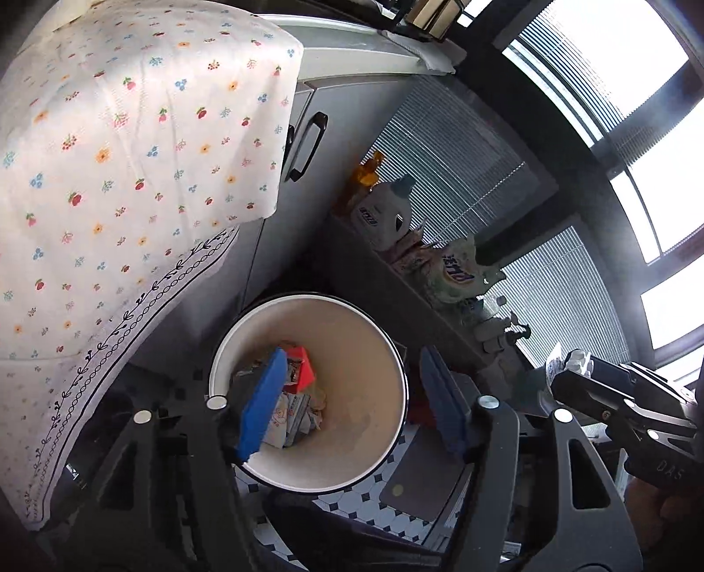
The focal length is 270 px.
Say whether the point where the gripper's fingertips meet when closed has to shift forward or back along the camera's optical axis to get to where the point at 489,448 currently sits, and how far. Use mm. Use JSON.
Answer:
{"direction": "back", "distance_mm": 75}

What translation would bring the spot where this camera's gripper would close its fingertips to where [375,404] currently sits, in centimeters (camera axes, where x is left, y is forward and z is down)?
(-3.6, 23.9, 14.5)

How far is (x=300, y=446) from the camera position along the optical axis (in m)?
0.40

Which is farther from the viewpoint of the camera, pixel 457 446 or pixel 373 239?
pixel 373 239

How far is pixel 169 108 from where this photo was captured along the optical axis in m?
0.10

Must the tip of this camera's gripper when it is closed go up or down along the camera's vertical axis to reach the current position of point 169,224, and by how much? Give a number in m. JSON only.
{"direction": "up", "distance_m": 0.079}

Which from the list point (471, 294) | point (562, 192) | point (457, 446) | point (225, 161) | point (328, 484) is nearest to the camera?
point (457, 446)

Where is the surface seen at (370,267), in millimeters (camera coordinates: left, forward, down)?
(-61, 888, -48)

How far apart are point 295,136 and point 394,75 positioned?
223 mm

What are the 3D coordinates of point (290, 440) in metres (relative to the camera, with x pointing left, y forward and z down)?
(0.107, 0.410, 0.278)

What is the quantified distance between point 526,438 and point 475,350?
0.93 meters

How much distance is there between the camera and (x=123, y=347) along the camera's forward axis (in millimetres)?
222

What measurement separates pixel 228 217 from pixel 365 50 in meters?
0.22

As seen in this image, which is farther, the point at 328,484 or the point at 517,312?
the point at 517,312

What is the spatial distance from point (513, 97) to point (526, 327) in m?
0.69

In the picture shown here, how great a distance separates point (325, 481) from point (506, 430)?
282 mm

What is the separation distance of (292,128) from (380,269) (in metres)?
0.65

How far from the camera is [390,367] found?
0.35 metres

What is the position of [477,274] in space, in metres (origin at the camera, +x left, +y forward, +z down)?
(-0.360, 0.716, -0.021)

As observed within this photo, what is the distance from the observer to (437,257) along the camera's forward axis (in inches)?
30.61

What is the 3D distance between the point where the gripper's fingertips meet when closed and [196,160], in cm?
15.8

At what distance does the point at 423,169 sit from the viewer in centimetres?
70.6

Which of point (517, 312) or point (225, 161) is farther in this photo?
point (517, 312)

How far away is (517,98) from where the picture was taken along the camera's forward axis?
0.43 m

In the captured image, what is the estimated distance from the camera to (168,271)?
8.95 inches

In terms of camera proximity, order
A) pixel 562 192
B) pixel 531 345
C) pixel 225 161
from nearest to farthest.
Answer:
pixel 225 161, pixel 562 192, pixel 531 345

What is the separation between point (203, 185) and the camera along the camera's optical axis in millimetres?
176
